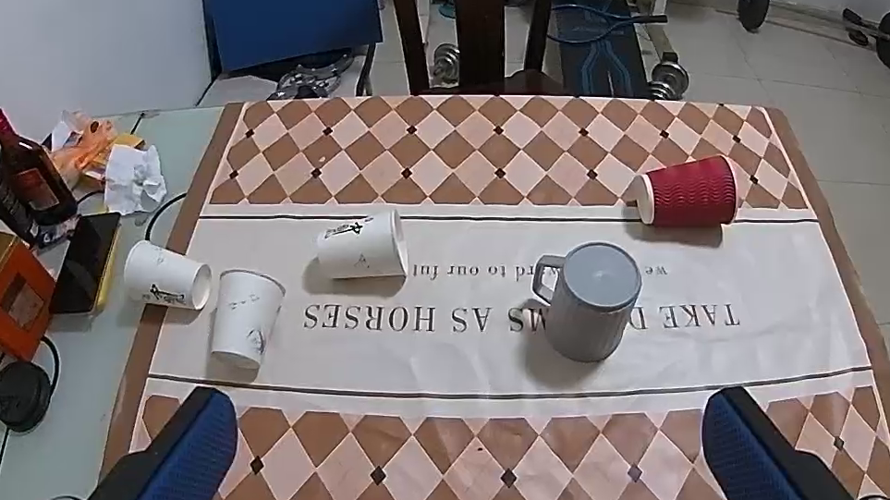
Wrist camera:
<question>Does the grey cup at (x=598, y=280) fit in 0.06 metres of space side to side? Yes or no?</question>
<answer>No</answer>
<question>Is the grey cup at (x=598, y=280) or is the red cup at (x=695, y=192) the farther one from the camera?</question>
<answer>The red cup</answer>
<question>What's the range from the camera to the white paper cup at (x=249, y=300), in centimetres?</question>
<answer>51.5 centimetres</answer>
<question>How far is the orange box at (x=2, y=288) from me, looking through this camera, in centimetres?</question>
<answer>46.8 centimetres</answer>
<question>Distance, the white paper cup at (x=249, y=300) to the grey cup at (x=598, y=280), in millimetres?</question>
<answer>324 millimetres</answer>
